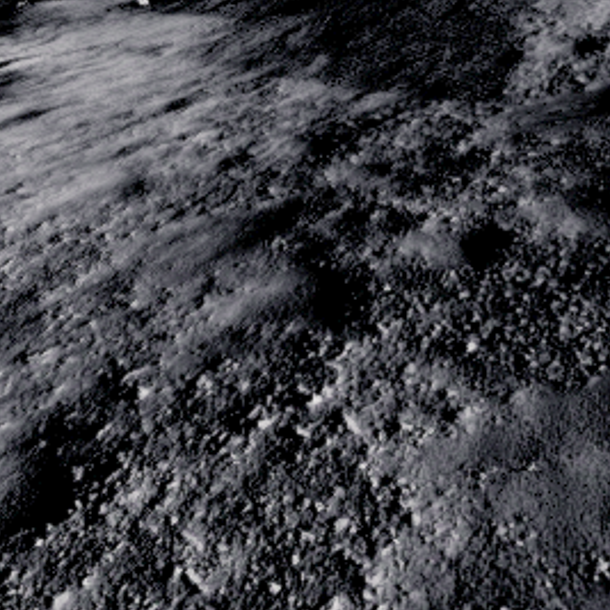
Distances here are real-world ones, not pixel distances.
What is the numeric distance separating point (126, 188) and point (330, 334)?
4.62 metres

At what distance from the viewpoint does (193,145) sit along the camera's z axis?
946 cm

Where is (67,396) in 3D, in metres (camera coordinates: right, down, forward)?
(-1.40, 0.55, 4.23)

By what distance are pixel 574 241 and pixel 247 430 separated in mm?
2634

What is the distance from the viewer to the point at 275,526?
2.93 m

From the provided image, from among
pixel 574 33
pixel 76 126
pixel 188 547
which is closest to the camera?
pixel 188 547

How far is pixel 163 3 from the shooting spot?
28.8m

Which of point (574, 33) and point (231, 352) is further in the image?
point (574, 33)

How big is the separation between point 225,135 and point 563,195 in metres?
5.17

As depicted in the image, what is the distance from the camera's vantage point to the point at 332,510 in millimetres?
2961

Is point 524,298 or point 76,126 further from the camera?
point 76,126

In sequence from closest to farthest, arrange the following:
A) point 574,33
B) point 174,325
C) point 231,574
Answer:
point 231,574, point 174,325, point 574,33

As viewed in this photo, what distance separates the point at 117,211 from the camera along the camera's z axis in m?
7.53

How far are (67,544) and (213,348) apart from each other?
1664mm

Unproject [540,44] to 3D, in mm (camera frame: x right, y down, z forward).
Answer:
(3158, -3463, 10301)

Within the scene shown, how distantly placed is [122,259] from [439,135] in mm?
3638

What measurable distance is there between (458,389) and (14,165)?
7923 mm

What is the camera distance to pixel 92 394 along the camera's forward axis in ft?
13.8

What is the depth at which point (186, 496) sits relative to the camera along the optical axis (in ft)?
10.5

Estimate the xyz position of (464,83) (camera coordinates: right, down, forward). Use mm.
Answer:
(2021, -2777, 9653)

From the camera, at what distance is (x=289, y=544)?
2824 mm

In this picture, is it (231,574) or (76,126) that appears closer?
(231,574)

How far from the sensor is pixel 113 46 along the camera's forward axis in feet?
64.9
